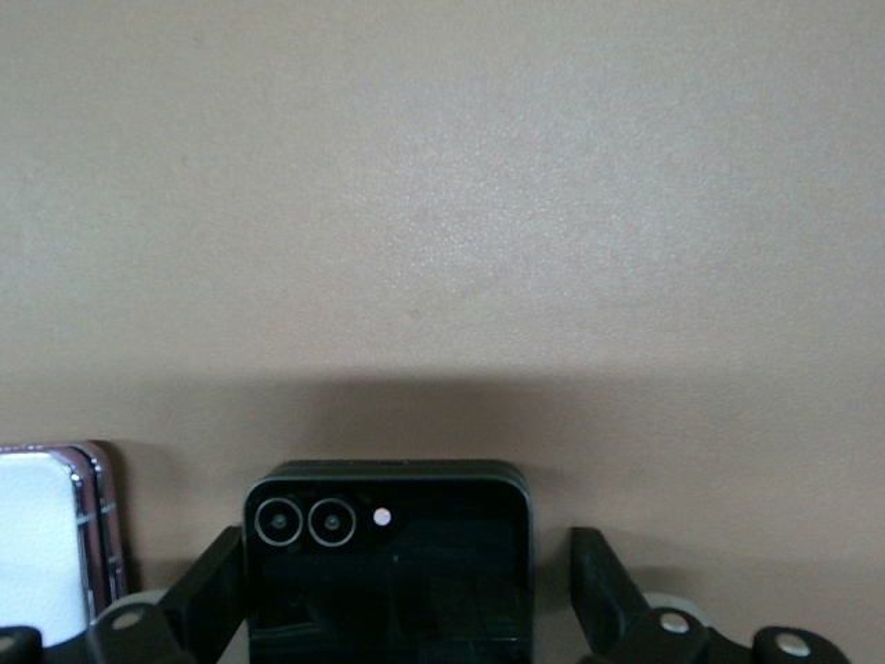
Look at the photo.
### Would a robot that believes the pale lavender-white phone located at (49, 533) is further left than the small squarish black phone located at (389, 560) in this view be mistaken?
[a] no [b] yes
[a] no

### Pushing the small squarish black phone located at (389, 560) over toward the pale lavender-white phone located at (49, 533): left or right, camera view?
[a] right [b] left
[b] left

